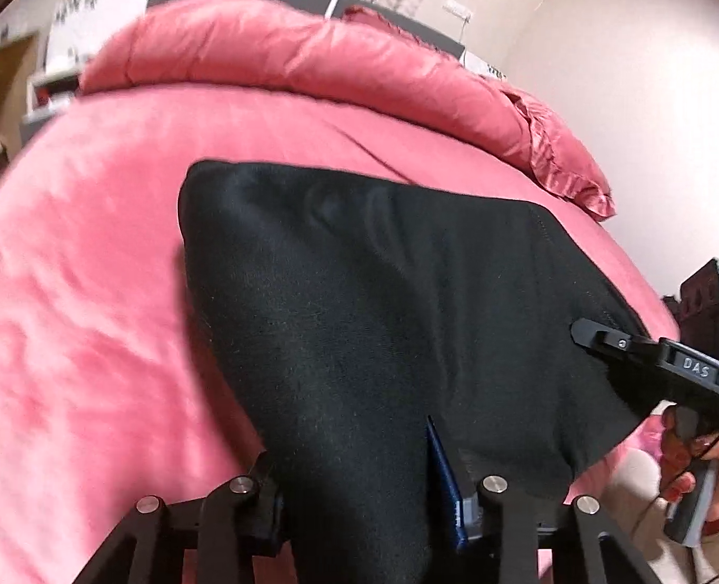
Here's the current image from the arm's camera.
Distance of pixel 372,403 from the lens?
Approx. 11.0 cm.

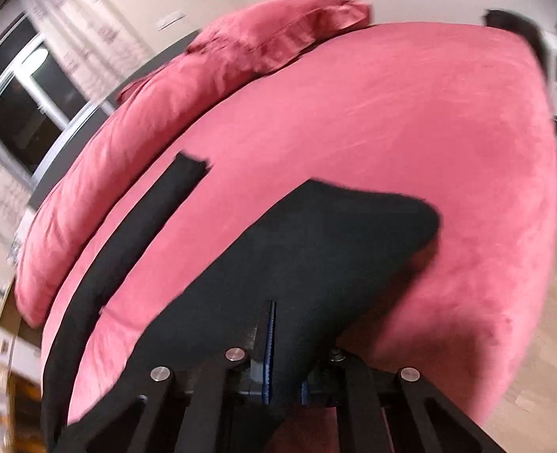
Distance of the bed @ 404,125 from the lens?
Approx. 21.2 cm.

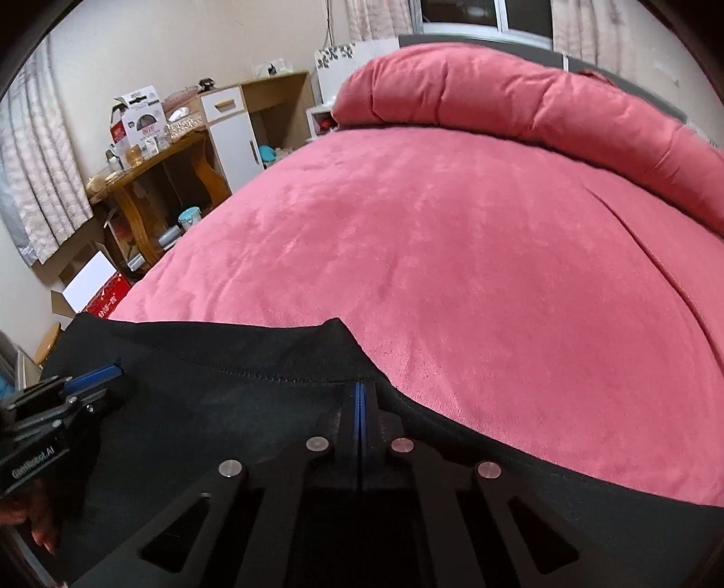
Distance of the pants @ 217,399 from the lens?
Approx. 12.0 cm.

